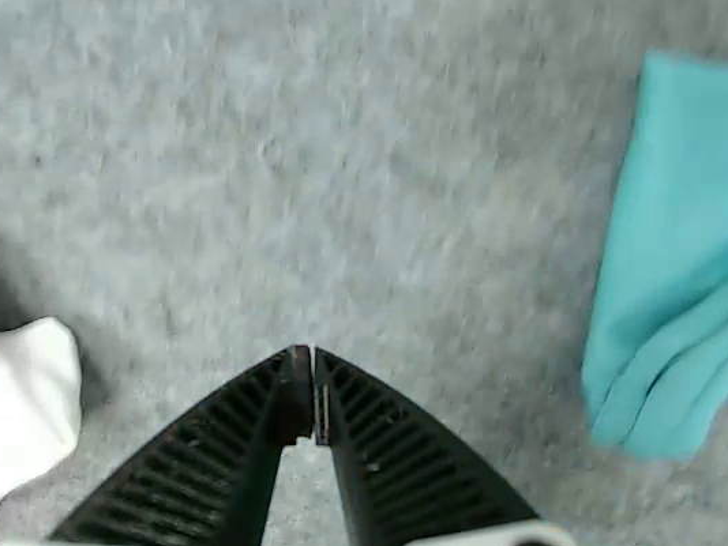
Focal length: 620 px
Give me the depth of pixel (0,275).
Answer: 20.9 centimetres.
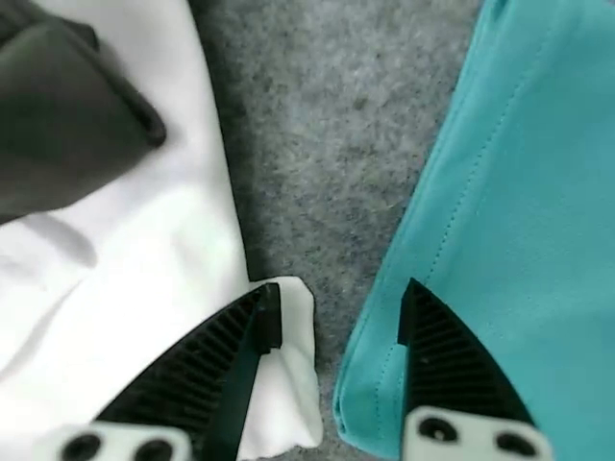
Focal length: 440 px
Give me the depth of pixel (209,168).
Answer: 9.8 centimetres.
